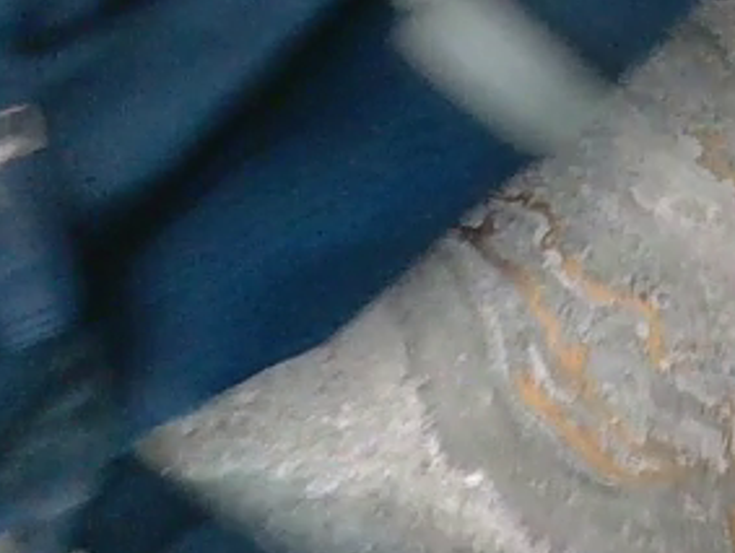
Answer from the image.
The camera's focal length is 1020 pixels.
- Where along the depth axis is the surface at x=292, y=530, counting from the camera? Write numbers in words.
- seven inches
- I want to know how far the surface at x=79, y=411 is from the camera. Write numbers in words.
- seven inches
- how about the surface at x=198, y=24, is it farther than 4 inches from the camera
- yes
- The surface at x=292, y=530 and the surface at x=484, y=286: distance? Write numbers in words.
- two inches
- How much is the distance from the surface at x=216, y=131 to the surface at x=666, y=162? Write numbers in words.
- three inches
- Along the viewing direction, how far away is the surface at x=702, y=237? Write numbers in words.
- seven inches
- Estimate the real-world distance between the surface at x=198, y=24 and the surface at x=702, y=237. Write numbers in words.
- four inches
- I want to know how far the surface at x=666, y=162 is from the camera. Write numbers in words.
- seven inches
